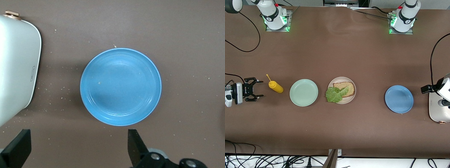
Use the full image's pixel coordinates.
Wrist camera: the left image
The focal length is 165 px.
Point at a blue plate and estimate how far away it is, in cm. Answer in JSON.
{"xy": [120, 86], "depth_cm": 42.3}
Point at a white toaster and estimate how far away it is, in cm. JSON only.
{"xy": [8, 64], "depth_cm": 28.1}
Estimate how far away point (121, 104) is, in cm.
43.0
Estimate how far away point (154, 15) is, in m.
0.398
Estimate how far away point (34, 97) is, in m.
0.445
